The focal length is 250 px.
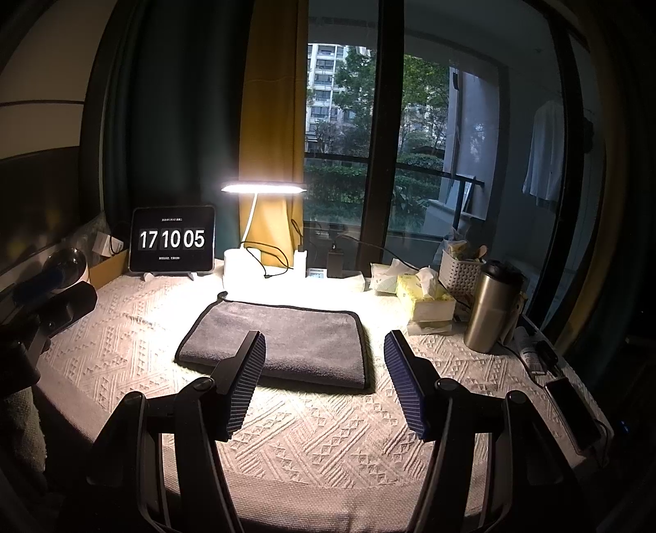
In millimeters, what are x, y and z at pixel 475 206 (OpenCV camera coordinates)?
(1478, -599, 2115)

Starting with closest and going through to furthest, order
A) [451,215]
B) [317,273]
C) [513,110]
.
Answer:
[317,273], [513,110], [451,215]

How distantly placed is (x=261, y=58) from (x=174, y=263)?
1.804ft

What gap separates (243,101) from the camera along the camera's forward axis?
1.546 ft

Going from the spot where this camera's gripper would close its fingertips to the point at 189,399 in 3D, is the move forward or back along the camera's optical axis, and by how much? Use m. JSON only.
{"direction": "back", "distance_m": 0.063}

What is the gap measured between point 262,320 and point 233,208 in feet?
1.081

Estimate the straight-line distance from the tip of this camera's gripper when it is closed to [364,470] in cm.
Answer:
20.5

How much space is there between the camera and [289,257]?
647 mm

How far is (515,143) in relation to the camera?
1.510 m

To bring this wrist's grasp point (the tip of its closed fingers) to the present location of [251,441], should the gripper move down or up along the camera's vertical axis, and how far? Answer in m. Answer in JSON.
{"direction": "down", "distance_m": 0.165}

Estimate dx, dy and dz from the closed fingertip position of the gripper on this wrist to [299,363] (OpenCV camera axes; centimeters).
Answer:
(-3.8, 9.8, 20.6)

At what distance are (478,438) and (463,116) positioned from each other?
2433 millimetres

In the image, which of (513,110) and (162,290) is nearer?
(162,290)

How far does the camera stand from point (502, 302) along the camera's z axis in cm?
34.8

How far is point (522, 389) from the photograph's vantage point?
290mm

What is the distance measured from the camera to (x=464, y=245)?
1.782ft

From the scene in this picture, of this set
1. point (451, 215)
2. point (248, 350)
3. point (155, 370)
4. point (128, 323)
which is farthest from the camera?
point (451, 215)

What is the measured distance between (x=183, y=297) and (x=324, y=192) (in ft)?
1.647

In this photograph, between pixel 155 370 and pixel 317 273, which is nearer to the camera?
pixel 155 370

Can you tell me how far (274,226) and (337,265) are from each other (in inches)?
7.14

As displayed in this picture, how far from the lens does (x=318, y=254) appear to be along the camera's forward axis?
2.191 feet

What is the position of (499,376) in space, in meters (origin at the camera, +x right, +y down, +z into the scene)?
(0.299, 0.187, 0.327)

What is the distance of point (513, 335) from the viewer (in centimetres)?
39.6

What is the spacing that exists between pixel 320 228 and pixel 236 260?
284mm

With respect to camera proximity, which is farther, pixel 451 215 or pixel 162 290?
pixel 451 215

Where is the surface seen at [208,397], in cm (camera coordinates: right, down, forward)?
(-3.9, 4.3, 7.0)

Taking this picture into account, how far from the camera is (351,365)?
35.0 centimetres
